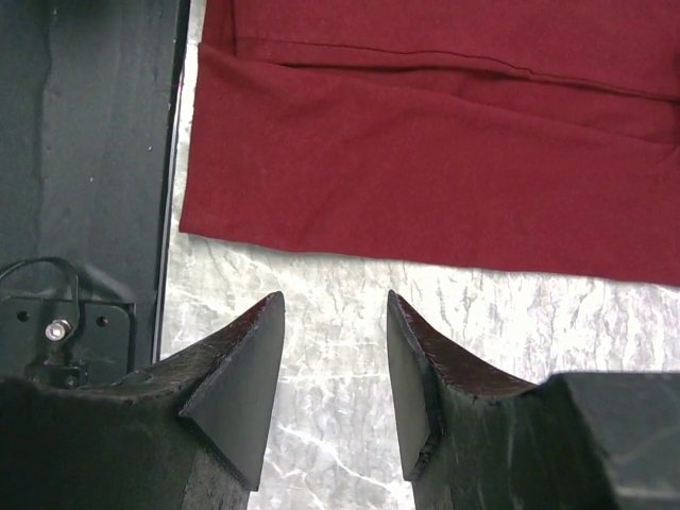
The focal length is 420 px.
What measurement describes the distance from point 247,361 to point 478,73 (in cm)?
25.3

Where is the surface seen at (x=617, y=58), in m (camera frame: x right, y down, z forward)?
(0.191, -0.137, 0.293)

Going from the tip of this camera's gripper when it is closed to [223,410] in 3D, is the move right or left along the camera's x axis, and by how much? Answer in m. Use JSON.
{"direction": "left", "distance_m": 0.019}

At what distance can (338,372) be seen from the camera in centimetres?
28.1

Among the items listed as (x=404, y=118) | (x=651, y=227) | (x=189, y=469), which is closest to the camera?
(x=189, y=469)

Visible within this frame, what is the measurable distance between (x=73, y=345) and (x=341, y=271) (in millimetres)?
164

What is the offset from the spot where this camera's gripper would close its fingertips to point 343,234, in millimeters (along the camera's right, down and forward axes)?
(2, -30, 118)

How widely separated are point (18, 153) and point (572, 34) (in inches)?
13.92

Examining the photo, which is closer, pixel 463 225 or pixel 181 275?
pixel 181 275

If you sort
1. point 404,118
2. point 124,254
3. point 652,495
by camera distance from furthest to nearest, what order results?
point 404,118 → point 124,254 → point 652,495

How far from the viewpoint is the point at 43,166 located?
0.231 meters

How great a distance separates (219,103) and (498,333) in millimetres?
243

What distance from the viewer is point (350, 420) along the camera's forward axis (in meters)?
0.286

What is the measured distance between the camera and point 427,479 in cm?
7.1

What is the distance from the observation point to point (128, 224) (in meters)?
0.243

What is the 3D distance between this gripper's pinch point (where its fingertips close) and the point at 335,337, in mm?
134

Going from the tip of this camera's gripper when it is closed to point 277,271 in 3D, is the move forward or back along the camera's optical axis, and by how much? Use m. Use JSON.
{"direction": "forward", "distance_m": 0.116}

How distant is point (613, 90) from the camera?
11.59 inches

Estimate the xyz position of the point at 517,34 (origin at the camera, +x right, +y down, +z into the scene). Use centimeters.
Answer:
(11.3, -14.6, 27.6)

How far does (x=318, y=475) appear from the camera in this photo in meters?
0.286

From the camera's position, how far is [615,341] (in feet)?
1.065

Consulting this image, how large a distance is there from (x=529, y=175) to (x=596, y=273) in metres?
0.092

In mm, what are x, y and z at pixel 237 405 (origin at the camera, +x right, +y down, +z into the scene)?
(-24, 33, 90)

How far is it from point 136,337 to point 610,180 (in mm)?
338

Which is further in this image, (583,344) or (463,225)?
(583,344)

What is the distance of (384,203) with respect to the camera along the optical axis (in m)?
0.270
